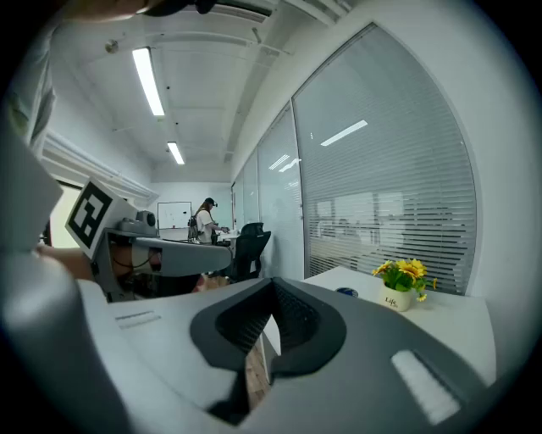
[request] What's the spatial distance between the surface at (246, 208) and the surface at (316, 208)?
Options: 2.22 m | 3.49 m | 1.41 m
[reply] 2.22 m
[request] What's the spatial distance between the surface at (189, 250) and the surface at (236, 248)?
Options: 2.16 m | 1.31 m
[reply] 1.31 m
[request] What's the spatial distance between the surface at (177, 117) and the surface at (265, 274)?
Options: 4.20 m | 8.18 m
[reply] 4.20 m
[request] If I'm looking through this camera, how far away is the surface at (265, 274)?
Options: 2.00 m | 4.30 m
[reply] 2.00 m
